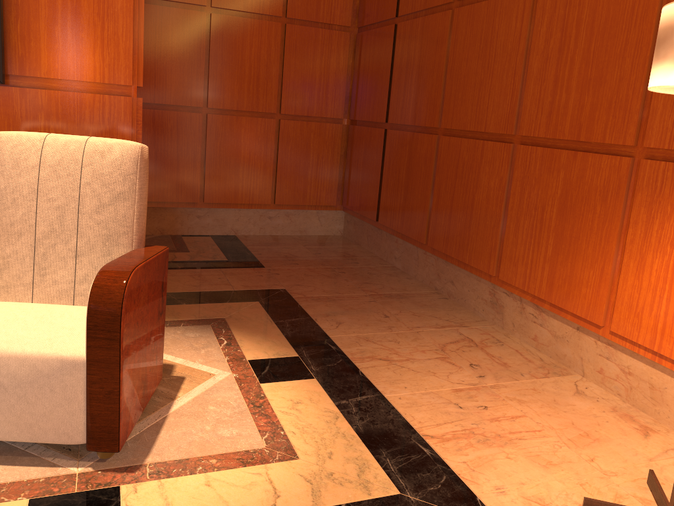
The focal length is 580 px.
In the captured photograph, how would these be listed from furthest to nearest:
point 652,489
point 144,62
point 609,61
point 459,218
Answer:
point 144,62, point 459,218, point 609,61, point 652,489

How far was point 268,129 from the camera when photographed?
5.07 metres

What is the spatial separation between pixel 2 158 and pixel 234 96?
9.79 ft

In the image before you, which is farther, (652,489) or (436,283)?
(436,283)

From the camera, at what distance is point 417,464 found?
194cm

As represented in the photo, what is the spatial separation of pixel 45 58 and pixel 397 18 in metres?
2.80

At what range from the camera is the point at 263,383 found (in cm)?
243

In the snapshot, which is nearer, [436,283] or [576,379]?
[576,379]

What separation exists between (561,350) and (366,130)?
2673 millimetres

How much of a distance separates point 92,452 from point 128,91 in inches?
60.6

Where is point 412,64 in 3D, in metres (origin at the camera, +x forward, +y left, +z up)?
(4.23, -0.55, 1.20)

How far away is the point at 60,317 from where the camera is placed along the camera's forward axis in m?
1.94

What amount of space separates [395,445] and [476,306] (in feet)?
5.52

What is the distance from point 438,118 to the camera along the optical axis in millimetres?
3897

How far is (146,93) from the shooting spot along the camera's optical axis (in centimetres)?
466

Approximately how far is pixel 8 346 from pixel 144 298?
1.36 ft

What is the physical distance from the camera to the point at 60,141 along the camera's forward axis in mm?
2096

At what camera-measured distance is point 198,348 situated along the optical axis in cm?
272

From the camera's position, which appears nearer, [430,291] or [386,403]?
[386,403]

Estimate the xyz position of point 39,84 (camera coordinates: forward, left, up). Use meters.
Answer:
(2.48, 1.27, 0.62)

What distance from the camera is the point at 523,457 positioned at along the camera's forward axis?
6.69ft

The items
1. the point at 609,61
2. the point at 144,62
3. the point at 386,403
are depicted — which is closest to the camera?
the point at 386,403

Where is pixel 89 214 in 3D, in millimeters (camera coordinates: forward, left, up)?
(2083, 885, 54)
